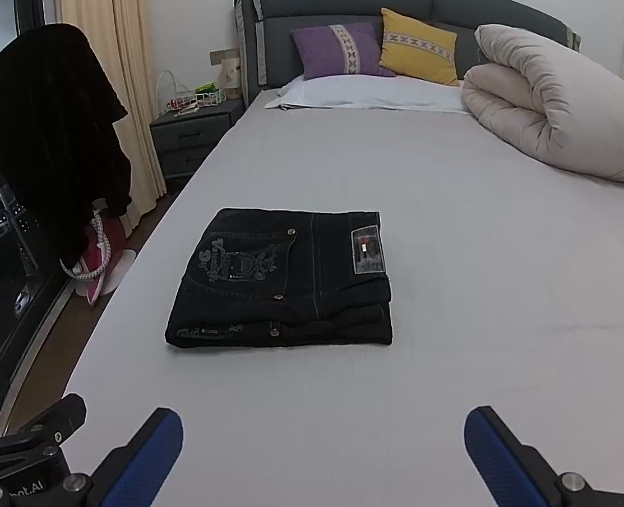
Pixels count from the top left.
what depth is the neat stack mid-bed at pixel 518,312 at 35.5 cm, roughly.
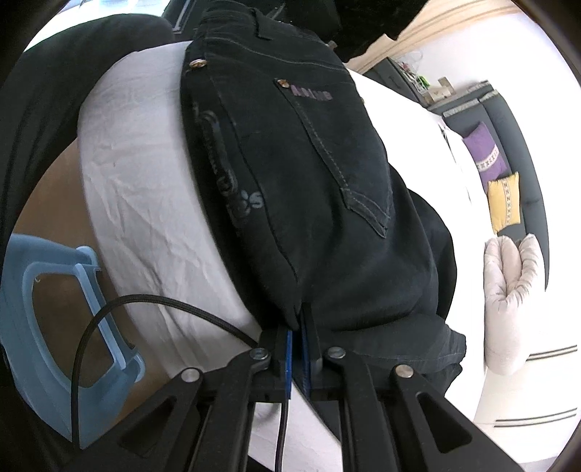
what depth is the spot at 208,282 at 10.1 cm, roughly.
